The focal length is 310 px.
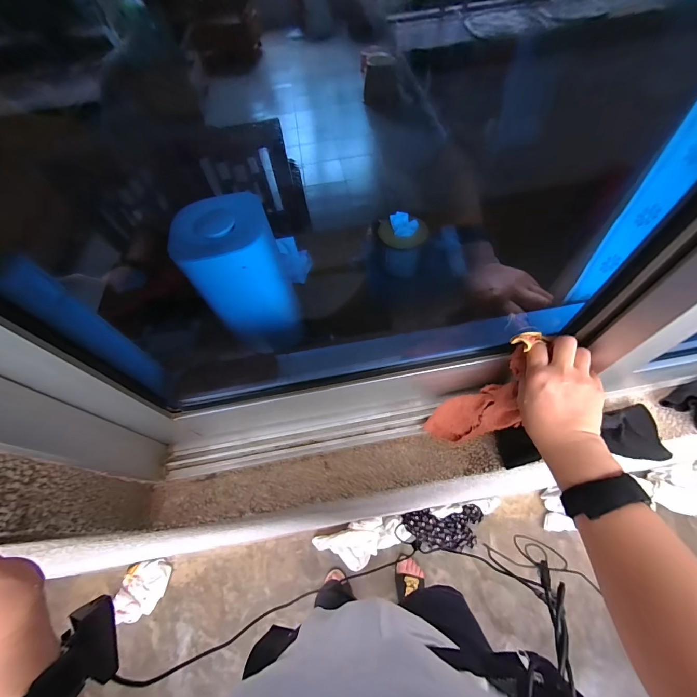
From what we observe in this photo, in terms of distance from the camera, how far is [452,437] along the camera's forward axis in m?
0.430

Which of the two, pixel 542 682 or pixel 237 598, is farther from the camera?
pixel 237 598

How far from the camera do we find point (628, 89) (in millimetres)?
1482

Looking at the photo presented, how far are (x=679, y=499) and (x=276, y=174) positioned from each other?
175.5 centimetres

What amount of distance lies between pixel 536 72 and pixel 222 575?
2729 mm

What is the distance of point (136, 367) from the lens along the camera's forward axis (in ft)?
1.420

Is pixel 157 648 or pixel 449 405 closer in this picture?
pixel 449 405

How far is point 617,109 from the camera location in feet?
5.053

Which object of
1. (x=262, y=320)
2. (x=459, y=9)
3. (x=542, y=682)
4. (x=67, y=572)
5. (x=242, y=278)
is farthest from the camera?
(x=459, y=9)

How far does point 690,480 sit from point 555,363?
4.465 feet

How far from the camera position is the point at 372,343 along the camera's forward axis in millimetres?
529

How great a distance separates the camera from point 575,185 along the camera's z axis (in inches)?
71.96

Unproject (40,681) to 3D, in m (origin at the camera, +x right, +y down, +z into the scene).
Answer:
(-0.250, 0.271, 0.255)

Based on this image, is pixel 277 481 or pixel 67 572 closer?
pixel 277 481

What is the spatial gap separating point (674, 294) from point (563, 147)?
2.093 m

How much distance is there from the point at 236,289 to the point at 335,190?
6.358 ft

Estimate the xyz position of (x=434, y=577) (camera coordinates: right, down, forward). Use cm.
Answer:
(30.3, 80.7, 110.1)

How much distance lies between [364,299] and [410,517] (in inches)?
32.10

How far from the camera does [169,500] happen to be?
424 millimetres

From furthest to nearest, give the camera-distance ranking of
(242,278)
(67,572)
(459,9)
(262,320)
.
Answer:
(459,9) > (67,572) > (262,320) > (242,278)

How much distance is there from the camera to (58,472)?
11.86 inches

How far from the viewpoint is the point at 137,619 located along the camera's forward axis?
105.9cm

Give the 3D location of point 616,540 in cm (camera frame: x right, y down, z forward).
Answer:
(22.4, 16.1, 26.2)
